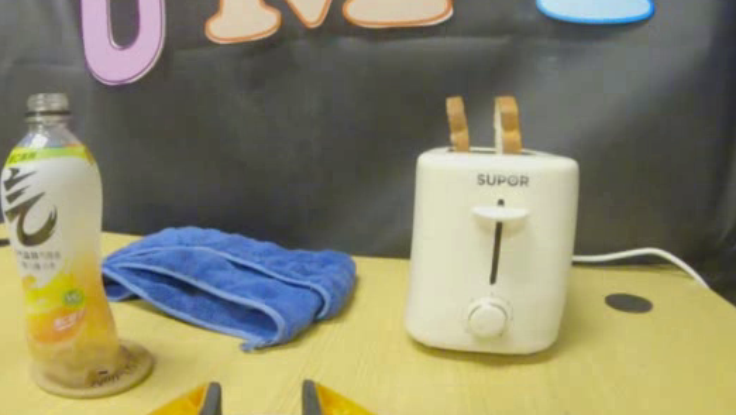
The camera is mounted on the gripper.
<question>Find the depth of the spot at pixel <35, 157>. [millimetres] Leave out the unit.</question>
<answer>221</answer>
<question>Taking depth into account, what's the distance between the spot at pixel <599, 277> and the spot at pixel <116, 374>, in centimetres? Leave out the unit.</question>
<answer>57.4</answer>
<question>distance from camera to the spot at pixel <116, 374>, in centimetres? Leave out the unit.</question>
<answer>26.5</answer>
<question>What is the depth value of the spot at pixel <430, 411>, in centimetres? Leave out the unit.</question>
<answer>27.6</answer>
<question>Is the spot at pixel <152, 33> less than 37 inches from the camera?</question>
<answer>Yes.</answer>
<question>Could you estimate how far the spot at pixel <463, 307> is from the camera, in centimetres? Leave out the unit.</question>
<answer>35.0</answer>
